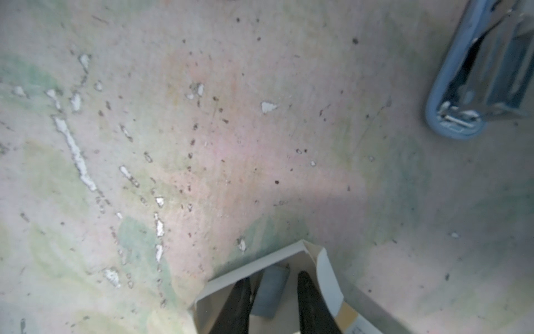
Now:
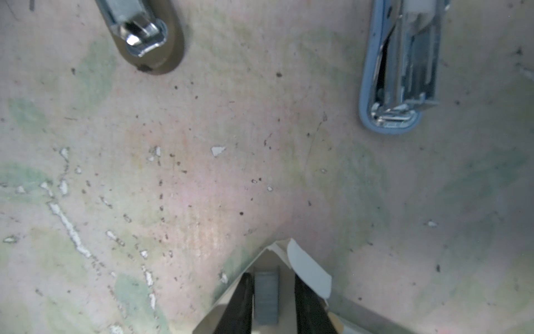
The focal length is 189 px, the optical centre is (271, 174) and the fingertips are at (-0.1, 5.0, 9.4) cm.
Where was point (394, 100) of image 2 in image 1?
[479, 100]
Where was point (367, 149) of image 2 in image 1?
[419, 147]
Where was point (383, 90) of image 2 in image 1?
[465, 88]
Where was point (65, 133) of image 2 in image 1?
[90, 36]
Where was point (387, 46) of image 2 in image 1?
[481, 41]
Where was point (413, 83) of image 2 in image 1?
[497, 89]
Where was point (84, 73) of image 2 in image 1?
out of view
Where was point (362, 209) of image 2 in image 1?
[397, 206]
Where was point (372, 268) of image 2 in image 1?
[389, 265]
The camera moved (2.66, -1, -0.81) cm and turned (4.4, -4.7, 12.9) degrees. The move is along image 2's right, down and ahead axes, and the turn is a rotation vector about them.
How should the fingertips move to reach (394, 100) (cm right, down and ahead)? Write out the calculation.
Match in image 1: (479, 100)
Lens distortion: small
Without the rotation = (479, 100) rotated by (-4.4, 4.7, -12.9) degrees = (485, 62)
Parallax in x = 485 − 394 = 91 px
Pixels from centre = 485 − 271 = 214 px
Depth = (focal length × move right − pixels from centre × move ahead) / parallax = (189 × 2.66 − 214 × (-0.81)) / 91 = (502.74 − (-173.34)) / 91 = 676.08 / 91 = 7.4 cm
Right of the camera = (x − centre x) × depth / focal length = (394 − 271) × 7.4 / 189 = 4.8 cm
Down from the camera = (y − centre y) × depth / focal length = (100 − 174) × 7.4 / 189 = -2.9 cm
Offset = (right, down, depth) − fingertips = (4.8, -2.9, 7.4) − (-0.1, 5.0, 9.4) = (4.9, -7.9, -2.0) cm
Is that point where the fingertips would close? no
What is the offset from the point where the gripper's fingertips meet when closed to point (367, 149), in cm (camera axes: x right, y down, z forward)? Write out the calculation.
Match in image 1: (419, 147)
Lens distortion: small
Without the rotation = (419, 147) rotated by (-4.4, 4.7, -12.9) degrees = (434, 124)
Parallax in x = 434 − 367 = 67 px
Pixels from centre = 434 − 271 = 163 px
Depth = (focal length × move right − pixels from centre × move ahead) / parallax = (189 × 2.66 − 163 × (-0.81)) / 67 = (502.74 − (-132.03)) / 67 = 634.77 / 67 = 9.5 cm
Right of the camera = (x − centre x) × depth / focal length = (367 − 271) × 9.5 / 189 = 4.8 cm
Down from the camera = (y − centre y) × depth / focal length = (149 − 174) × 9.5 / 189 = -1.3 cm
Offset = (right, down, depth) − fingertips = (4.8, -1.3, 9.5) − (-0.1, 5.0, 9.4) = (4.9, -6.3, 0.1) cm
Is that point where the fingertips would close? no
